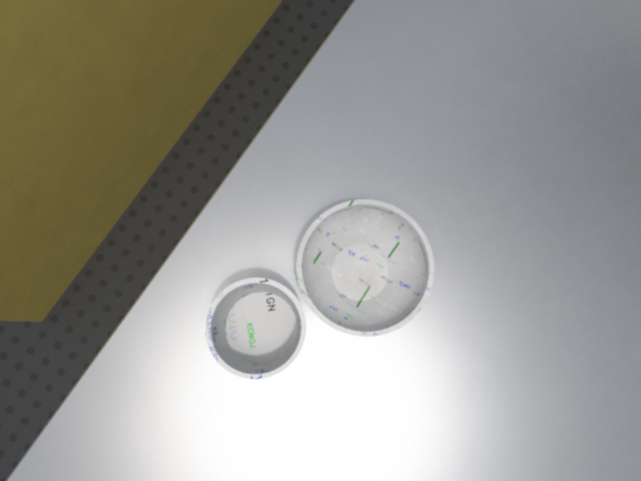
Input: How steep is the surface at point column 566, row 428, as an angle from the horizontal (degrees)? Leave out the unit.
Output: 0
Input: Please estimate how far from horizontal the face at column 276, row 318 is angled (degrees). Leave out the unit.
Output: 0
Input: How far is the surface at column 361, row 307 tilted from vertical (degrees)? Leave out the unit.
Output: 56
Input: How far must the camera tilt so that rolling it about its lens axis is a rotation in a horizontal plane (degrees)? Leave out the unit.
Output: 9
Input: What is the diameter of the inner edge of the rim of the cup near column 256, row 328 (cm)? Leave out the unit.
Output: 7.6
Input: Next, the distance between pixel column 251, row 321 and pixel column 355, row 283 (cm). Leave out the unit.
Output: 10.7
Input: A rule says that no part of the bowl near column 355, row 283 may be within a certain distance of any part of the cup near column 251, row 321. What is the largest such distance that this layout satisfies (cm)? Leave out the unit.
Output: 0.6
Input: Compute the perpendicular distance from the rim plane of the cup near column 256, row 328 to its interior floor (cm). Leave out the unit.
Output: 7.2
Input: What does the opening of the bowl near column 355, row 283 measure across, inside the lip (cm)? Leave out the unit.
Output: 11.6
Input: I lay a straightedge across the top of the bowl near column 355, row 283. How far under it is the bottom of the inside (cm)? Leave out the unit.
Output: 5.1
